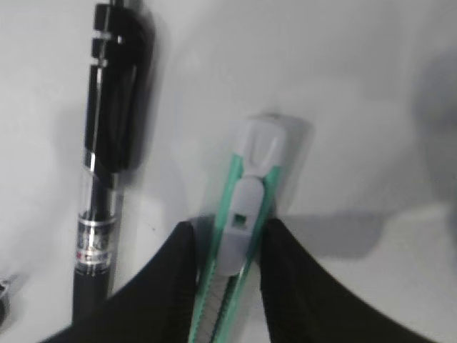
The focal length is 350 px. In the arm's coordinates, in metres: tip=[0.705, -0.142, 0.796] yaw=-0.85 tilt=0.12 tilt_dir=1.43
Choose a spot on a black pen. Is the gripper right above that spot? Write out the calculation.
Black pen: pixel (107, 163)
Going straight down, the gripper lands at: (226, 231)
Gap right in the picture ≈ -0.035 m
Gap up in the picture ≈ 0.027 m
Picture right, in the arm's axes = (cos(yaw), sin(yaw)) = (cos(-0.85), sin(-0.85)) = (0.660, -0.751)
Picture up, in the arm's axes = (-sin(yaw), cos(yaw)) = (0.751, 0.660)
Move = gap right · picture right + gap up · picture up = -0.035 · (0.660, -0.751) + 0.027 · (0.751, 0.660) = (-0.003, 0.044) m
New position = tip + move = (0.705, -0.142) + (-0.003, 0.044) = (0.702, -0.098) m
Distance to move = √((-0.003)² + 0.044²) = 0.044 m
Lined up (within 0.02 m)? 0.044 ≥ 0.02, so no
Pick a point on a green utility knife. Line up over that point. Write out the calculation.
Green utility knife: pixel (239, 244)
Going straight down, the gripper lands at: (226, 231)
Gap right in the picture ≈ 0.005 m
Gap up in the picture ≈ 0.005 m, after correcting for the viewing angle (in raw pixels, the point is below the landing spot)
Picture right, in the arm's axes = (cos(yaw), sin(yaw)) = (cos(-0.85), sin(-0.85)) = (0.660, -0.751)
Picture up, in the arm's axes = (-sin(yaw), cos(yaw)) = (0.751, 0.660)
Move = gap right · picture right + gap up · picture up = 0.005 · (0.660, -0.751) + 0.005 · (0.751, 0.660) = (0.007, 0.000) m
New position = tip + move = (0.705, -0.142) + (0.007, 0.000) = (0.712, -0.142) m
Distance to move = √(0.007² + 0.000²) = 0.007 m
Lined up to begin with (within 0.02 m)? 0.007 < 0.02, so yes
